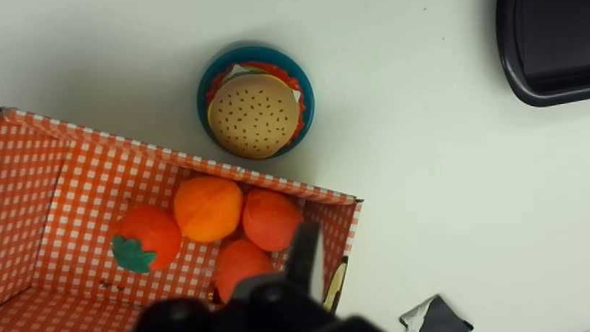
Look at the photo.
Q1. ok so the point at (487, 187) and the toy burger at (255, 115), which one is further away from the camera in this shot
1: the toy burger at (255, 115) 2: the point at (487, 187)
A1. 2: the point at (487, 187)

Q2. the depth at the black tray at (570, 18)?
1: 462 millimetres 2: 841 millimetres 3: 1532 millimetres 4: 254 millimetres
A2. 1: 462 millimetres

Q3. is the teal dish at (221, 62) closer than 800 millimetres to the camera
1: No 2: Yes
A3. 2: Yes

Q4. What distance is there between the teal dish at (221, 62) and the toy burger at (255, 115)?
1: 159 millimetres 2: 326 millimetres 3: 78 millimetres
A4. 3: 78 millimetres

